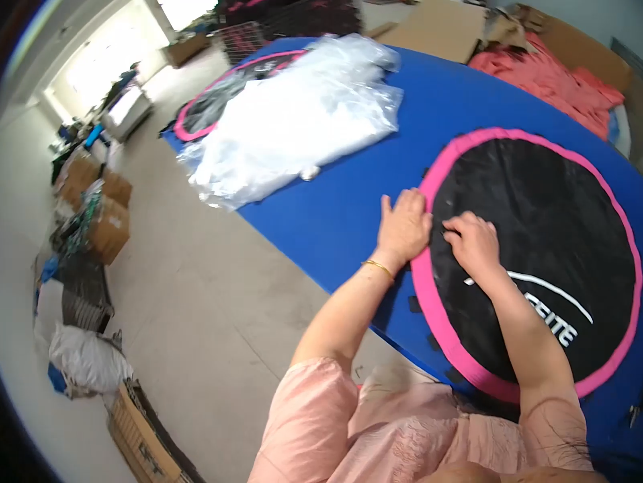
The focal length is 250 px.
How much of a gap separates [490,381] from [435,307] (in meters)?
0.191

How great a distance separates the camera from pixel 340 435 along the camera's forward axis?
8.52 inches

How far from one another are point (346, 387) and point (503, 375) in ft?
1.068

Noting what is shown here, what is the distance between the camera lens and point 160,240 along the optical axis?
5.384ft

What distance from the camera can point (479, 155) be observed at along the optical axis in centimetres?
51.3

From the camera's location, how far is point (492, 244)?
358mm

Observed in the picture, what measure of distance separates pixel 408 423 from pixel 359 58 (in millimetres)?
980

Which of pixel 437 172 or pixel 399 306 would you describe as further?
pixel 437 172

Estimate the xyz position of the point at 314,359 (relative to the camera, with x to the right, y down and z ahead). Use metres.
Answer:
(-0.013, 0.150, 0.291)

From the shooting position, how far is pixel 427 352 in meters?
0.388

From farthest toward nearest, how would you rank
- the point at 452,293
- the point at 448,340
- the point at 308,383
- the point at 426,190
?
the point at 426,190 → the point at 452,293 → the point at 448,340 → the point at 308,383

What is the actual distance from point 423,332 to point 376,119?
53.8cm

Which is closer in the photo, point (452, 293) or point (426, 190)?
point (452, 293)

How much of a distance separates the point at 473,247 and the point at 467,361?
0.689 feet

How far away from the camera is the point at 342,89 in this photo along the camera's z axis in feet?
2.138

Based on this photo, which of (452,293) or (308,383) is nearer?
(308,383)

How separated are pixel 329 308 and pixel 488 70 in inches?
64.14

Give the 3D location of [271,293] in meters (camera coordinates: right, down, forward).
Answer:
(-0.238, 0.238, 1.122)

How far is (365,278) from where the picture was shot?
15.72 inches

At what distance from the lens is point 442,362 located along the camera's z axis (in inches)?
14.47

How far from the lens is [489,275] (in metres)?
0.338

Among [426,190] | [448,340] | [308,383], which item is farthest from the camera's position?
[426,190]

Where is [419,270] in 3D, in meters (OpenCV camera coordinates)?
(0.187, 0.057, 0.450)
